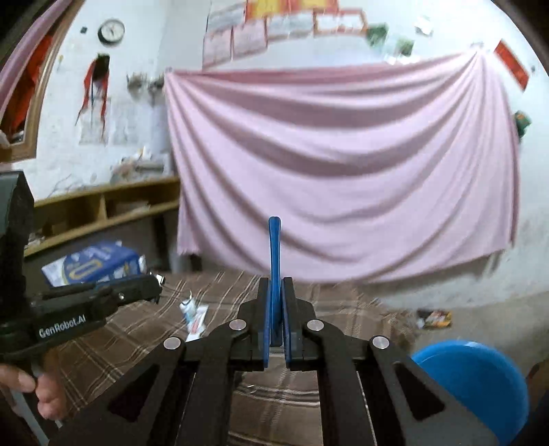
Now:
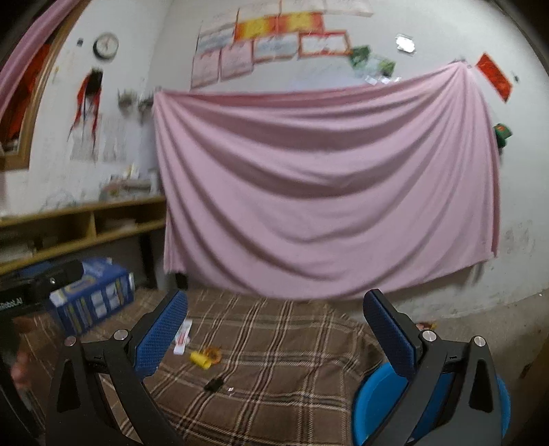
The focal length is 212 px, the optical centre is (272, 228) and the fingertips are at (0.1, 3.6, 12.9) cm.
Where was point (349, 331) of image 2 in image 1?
[380, 319]
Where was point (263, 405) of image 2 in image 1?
[289, 405]
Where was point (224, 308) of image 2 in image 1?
[243, 292]
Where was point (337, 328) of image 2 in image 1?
[366, 316]
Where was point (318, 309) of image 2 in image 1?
[345, 293]
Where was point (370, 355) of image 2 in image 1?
[401, 345]
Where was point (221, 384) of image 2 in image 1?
[240, 381]
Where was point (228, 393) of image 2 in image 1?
[249, 390]
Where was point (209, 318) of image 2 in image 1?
[226, 303]
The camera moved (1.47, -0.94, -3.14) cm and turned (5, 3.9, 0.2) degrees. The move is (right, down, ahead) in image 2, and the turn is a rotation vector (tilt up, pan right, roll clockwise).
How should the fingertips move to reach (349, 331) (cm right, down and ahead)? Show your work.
Match in image 1: (380, 319)
Lens distortion: too large to triangulate
Depth by eye: about 25.3 cm
Right of the camera: about 10.7 cm
Down from the camera: about 14.2 cm
Offset = (right, down, depth) - fingertips = (10.7, 14.2, 25.3) - (0.1, 3.6, 12.9) = (10.6, 10.6, 12.4) cm
Between the fingers? no
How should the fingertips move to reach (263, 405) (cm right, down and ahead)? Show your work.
Match in image 1: (289, 405)
Lens distortion: too large to triangulate
Depth by eye: about 15.8 cm
Right of the camera: about -0.9 cm
Down from the camera: about 17.8 cm
Offset = (right, down, depth) - fingertips = (-0.9, 17.8, 15.8) - (0.1, 3.6, 12.9) = (-1.0, 14.2, 2.9) cm
Between the fingers? no
